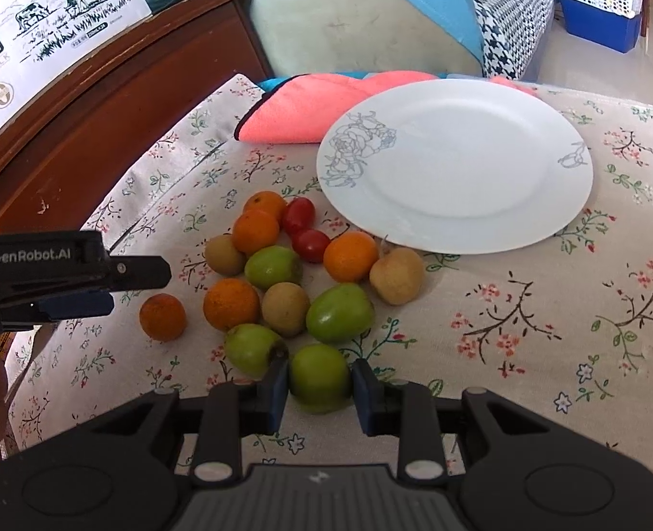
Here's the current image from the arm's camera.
### Is the spot at column 158, row 192 less than 20 centimetres out from the lens?
Options: No | Yes
No

### Is the green fruit at column 319, row 377 less than 5 centimetres out from the lens?
Options: Yes | No
No

### Is the flower-printed tablecloth at column 563, row 305 less than 30 centimetres out from the lens?
Options: No | Yes
Yes

### Is the pink cloth at column 314, row 108 less than 10 centimetres out from the lens?
Options: Yes | No
No

### Is the empty white plate at column 458, row 209 less than 10 centimetres out from the lens?
Options: No | Yes
No

### Is the spot at column 157, row 189 less than 20 centimetres out from the lens?
Options: Yes | No
No

### depth of the spot at column 258, row 29
Options: 45.8 centimetres | 90.2 centimetres
45.8 centimetres

